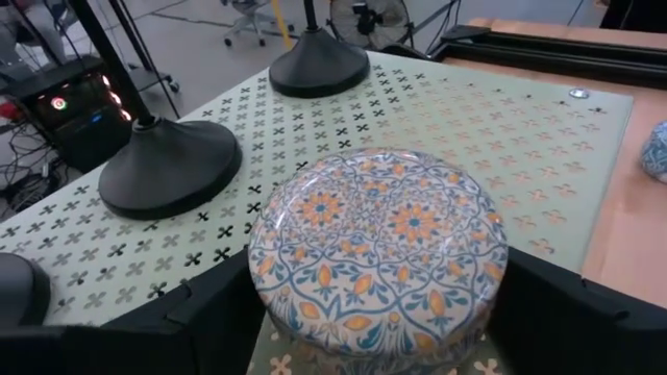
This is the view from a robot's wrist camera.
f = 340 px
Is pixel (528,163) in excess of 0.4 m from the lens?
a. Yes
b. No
b
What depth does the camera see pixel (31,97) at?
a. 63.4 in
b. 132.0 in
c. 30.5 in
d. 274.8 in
a
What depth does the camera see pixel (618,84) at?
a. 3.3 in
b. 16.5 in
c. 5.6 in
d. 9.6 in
b
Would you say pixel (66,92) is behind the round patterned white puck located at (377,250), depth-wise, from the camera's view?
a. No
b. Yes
b
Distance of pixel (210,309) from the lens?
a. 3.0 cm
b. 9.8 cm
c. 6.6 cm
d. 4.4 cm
c
